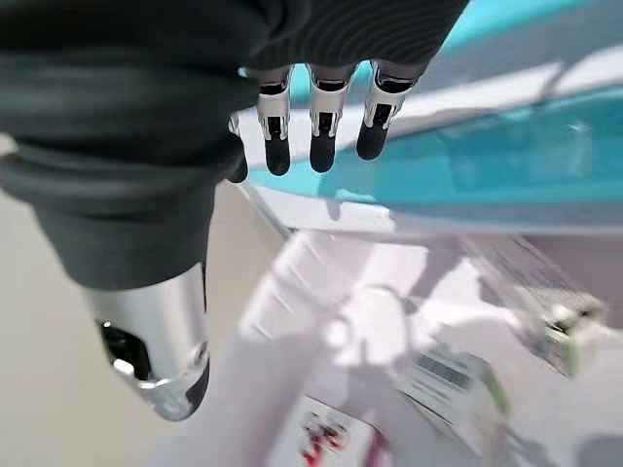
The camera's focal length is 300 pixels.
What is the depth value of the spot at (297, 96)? 175 mm
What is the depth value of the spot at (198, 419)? 224 mm
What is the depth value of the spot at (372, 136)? 144 mm
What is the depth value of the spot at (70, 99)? 40 mm
